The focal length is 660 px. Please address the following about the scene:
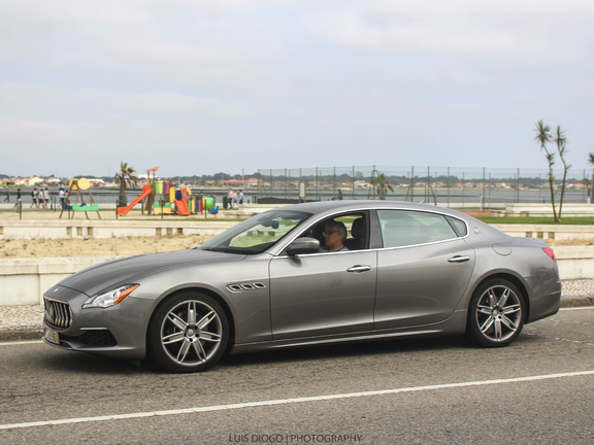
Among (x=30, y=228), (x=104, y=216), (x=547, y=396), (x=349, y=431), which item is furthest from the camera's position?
(x=104, y=216)

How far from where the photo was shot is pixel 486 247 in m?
6.90

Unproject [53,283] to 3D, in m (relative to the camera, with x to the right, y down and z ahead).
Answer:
(-3.53, 0.89, 9.48)

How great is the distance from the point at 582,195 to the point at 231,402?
1928 inches

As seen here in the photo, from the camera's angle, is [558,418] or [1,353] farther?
[1,353]

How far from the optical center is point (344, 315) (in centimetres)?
614

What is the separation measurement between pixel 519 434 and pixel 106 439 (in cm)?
266

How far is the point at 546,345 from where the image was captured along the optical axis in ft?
23.4

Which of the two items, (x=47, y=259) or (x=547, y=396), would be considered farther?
(x=47, y=259)

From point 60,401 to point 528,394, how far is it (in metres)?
3.65

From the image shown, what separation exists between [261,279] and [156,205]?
41.2 metres

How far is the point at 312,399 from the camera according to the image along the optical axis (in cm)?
503

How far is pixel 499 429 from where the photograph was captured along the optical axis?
4.40 m

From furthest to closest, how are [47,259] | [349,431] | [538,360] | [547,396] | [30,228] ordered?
[30,228] → [47,259] → [538,360] → [547,396] → [349,431]

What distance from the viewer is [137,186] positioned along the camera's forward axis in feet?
197

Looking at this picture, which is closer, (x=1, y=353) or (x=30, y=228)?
(x=1, y=353)

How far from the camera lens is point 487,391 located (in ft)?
17.4

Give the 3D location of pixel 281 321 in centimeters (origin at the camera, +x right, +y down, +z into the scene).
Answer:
(-14, 90, 591)

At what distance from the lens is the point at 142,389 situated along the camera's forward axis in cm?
525

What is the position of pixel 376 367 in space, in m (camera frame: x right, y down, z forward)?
(0.74, 1.35, 6.09)

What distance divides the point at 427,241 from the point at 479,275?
24.8 inches

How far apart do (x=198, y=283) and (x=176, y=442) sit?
1786mm

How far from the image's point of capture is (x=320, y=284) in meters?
6.02
